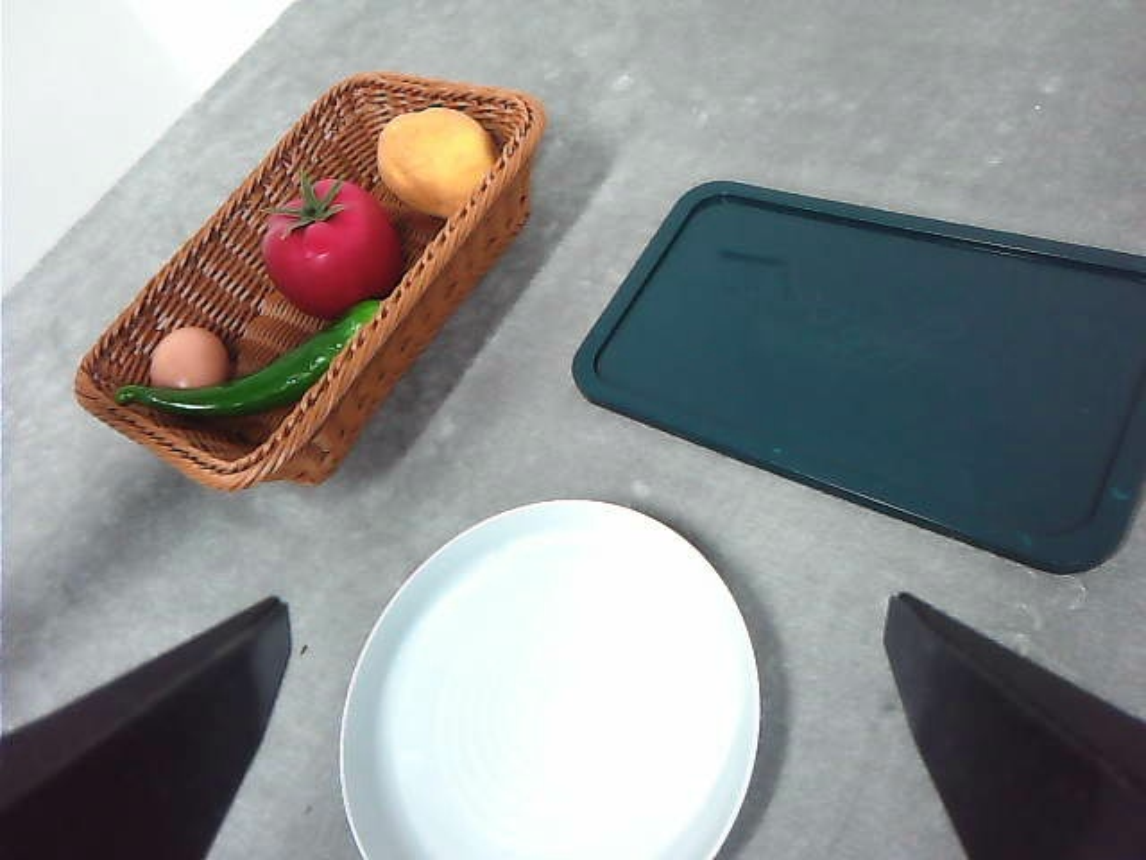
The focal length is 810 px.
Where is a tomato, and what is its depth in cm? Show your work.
Location: (332, 249)
Edge pixels: (291, 299), (376, 199)
Size in pixels = √((376 - 291)² + (299 - 199)²) = 131 px
Actual size ≈ 7.6 cm
Distance = focal length · actual size / size in pixels = 810 · 7.6 / 131 = 47.0 cm
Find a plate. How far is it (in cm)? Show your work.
Location: (555, 697)
Edge pixels: (354, 678), (758, 682)
Size in pixels = √((758 - 354)² + (682 - 678)²) = 404 px
Actual size ≈ 18.2 cm
Distance = focal length · actual size / size in pixels = 810 · 18.2 / 404 = 36.5 cm
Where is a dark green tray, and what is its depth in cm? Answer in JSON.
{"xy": [940, 375], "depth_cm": 37.2}
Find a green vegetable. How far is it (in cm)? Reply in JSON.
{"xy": [283, 380], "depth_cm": 46.2}
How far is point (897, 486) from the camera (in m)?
0.351
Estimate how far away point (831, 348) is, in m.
0.398
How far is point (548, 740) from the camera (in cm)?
34.2
